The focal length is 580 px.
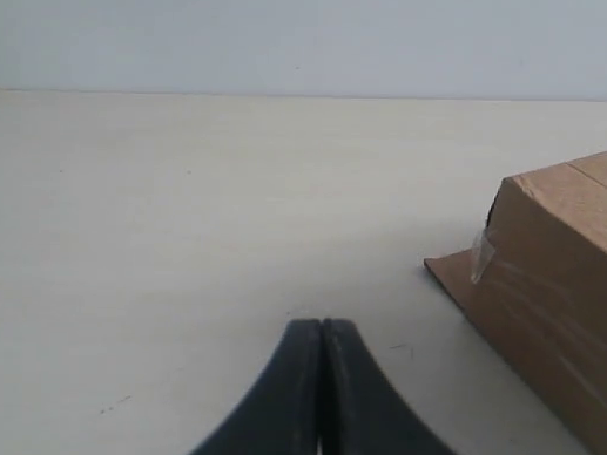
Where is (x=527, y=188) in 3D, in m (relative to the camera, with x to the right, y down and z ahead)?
(0.121, -0.021, 0.310)

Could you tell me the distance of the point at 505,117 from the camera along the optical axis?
0.632 metres

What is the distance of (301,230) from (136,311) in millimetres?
139

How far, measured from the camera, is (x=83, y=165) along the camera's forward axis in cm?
53.5

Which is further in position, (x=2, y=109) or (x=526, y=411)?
(x=2, y=109)

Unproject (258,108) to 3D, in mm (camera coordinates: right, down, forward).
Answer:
(-50, -134, 645)

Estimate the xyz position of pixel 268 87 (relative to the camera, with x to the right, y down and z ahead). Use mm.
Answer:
(-41, -163, 669)

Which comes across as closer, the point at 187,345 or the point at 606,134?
the point at 187,345

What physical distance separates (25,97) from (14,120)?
0.060 metres

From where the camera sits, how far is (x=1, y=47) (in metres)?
0.645

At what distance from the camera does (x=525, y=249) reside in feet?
1.023

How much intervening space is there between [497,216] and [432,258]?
99 millimetres

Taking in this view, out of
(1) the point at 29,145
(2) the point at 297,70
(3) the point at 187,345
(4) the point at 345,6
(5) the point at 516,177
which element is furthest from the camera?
(2) the point at 297,70

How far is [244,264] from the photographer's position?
42.2 cm

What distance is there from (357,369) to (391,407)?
1.2 centimetres

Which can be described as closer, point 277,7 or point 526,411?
point 526,411

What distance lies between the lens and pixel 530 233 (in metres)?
0.306

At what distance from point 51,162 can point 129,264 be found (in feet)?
0.597

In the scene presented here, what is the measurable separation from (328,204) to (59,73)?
14.93 inches

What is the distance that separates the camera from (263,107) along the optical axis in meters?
0.648

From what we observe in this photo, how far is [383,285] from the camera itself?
0.403 m

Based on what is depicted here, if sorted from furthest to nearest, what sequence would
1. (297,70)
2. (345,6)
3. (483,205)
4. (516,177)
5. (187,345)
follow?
(297,70) → (345,6) → (483,205) → (187,345) → (516,177)

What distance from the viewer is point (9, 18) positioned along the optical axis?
62.4 cm
